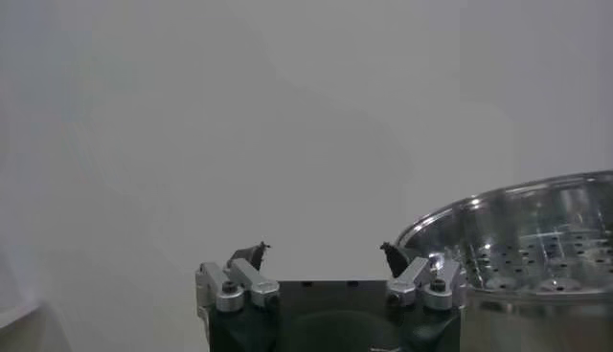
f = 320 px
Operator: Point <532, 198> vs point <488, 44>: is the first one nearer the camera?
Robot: Yes
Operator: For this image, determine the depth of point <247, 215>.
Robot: 22.9 inches
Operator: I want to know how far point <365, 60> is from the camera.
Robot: 21.8 inches
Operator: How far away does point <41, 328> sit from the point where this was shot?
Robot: 23.8 inches
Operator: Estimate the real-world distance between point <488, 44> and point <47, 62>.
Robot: 30.9 inches
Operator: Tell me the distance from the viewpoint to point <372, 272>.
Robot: 23.4 inches
